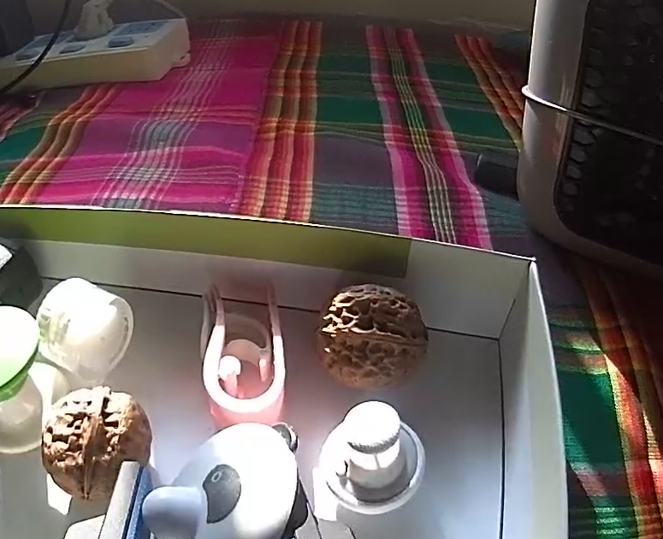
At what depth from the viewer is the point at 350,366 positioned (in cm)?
13.9

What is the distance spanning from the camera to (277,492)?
0.092 meters

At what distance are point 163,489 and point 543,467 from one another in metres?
0.085

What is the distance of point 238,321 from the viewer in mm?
149

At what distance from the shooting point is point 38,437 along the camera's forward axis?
131mm

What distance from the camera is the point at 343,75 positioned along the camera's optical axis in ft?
1.112

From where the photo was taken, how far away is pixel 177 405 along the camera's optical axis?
0.476ft

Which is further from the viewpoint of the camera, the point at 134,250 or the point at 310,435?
the point at 134,250

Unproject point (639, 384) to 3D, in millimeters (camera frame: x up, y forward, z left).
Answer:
(-35, 162, -112)

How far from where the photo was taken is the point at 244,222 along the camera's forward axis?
155mm

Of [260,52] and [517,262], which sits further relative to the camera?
[260,52]

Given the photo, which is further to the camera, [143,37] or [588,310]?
[143,37]

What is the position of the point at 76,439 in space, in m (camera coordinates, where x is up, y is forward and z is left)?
(-0.040, 0.110, 0.060)

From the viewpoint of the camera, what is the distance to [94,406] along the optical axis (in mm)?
116

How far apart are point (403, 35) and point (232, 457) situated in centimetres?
40.3

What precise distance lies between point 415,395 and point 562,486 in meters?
0.062

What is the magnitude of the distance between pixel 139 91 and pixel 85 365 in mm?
240

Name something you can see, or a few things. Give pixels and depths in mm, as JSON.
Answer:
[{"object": "panda toy", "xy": [232, 508], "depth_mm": 91}, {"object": "walnut", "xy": [95, 444], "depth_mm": 111}]
